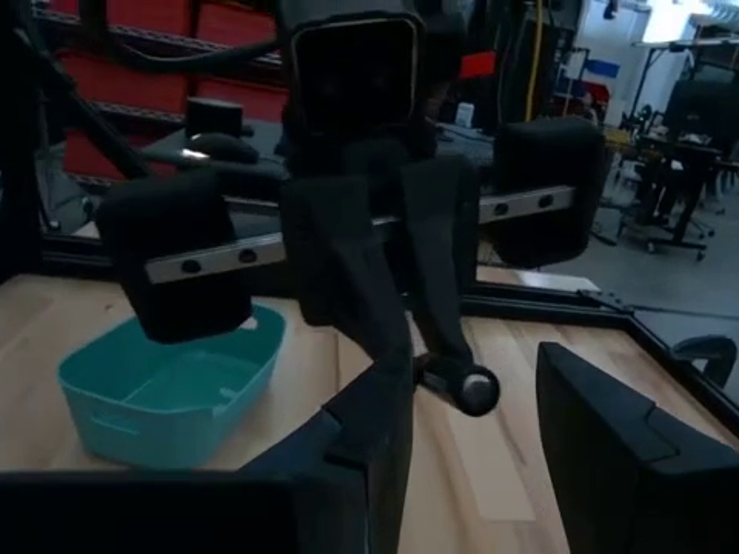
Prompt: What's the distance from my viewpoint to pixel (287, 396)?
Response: Close to 0.429 metres.

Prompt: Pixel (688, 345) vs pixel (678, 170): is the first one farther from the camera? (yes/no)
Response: No.

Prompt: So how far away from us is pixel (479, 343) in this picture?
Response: It's 0.557 metres away.

